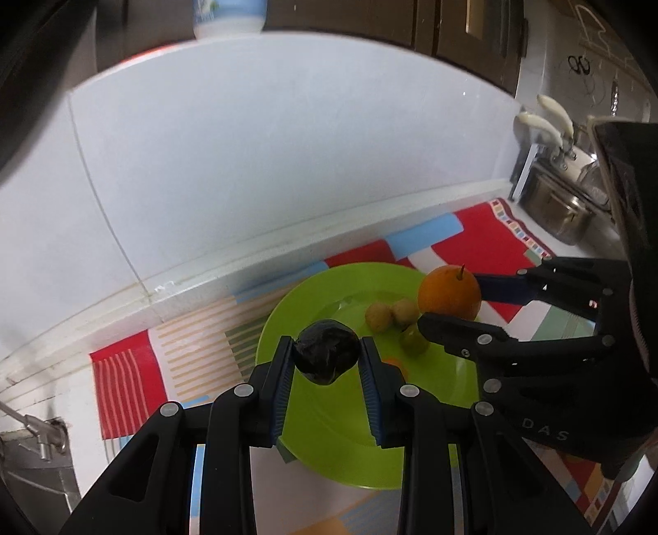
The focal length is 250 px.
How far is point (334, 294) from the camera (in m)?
0.252
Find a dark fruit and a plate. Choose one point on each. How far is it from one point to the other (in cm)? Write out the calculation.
Dark fruit: at (326, 351), depth ≈ 9.7 cm
Plate: at (329, 445), depth ≈ 15.6 cm
Offset across the image ≈ 9.2 cm
Depth offset = 15.6 - 9.7 = 5.9 cm
Distance = √(offset across the image² + depth offset²) = √(9.2² + 5.9²) = 10.9 cm
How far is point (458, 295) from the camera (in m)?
0.125
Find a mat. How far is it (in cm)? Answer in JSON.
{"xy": [494, 234], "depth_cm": 36.3}
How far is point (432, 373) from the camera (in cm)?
20.5
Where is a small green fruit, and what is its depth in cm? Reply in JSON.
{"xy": [414, 341], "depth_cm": 20.6}
